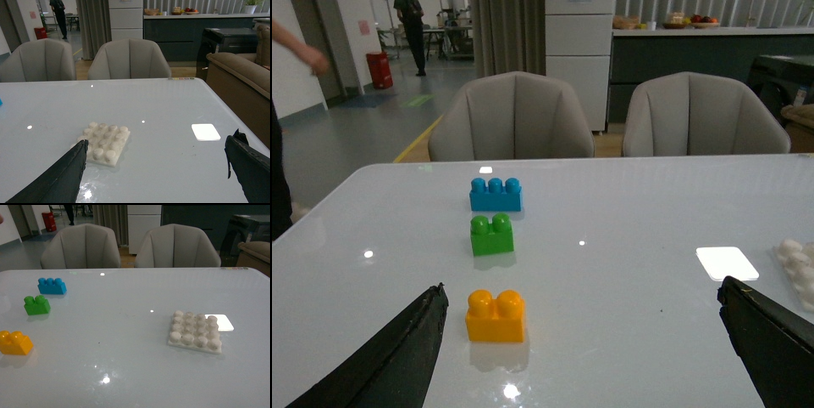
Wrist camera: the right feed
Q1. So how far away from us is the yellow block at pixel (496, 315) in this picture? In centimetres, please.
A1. About 36.8 centimetres.

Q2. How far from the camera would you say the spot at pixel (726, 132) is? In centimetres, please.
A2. About 102.4 centimetres.

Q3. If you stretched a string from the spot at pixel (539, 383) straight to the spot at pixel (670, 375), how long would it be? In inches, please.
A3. About 5.4 inches.

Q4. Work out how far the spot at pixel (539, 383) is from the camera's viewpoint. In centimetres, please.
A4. About 34.3 centimetres.

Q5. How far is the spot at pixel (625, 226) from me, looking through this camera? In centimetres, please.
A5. About 60.1 centimetres.

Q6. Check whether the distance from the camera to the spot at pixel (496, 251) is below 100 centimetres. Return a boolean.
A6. True

